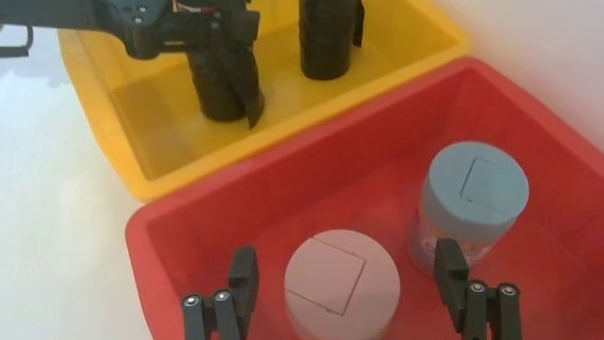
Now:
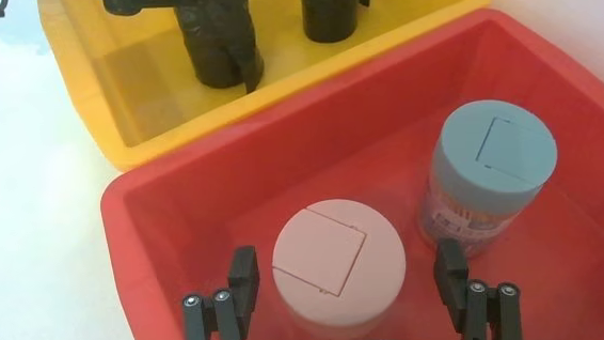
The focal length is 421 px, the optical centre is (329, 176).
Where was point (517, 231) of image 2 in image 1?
[496, 256]
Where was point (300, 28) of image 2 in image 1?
[297, 66]
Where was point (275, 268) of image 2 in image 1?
[286, 291]
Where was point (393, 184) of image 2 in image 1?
[384, 213]
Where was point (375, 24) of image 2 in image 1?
[366, 63]
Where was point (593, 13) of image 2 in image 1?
[560, 63]
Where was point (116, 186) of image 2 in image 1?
[139, 216]
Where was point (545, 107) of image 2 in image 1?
[520, 145]
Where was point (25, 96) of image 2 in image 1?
[38, 127]
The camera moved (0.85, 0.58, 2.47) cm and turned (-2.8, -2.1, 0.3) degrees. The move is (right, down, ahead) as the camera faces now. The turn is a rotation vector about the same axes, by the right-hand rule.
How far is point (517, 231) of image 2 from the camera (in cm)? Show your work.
In image 1: (496, 256)
Lens distortion: small
With the camera's turn undone = (496, 256) rotated by (2.8, 2.1, -0.3) degrees = (513, 235)
Shift in x = 513 - 517 = -4 px, too small to triangulate
Estimated depth ≈ 24.0 cm
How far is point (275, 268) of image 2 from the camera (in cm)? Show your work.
In image 1: (286, 291)
Lens distortion: small
With the camera's turn undone = (286, 291) rotated by (2.8, 2.1, -0.3) degrees = (303, 269)
Shift in x = 303 - 275 = 28 px
Pixels from centre = 303 - 329 = -26 px
Depth = (focal length * move right - pixels from centre * move ahead) / shift = (421 * 0.85 - (-26) * 2.47) / 28 = (357.85 - (-64.22)) / 28 = 422.07 / 28 = 15.1 cm
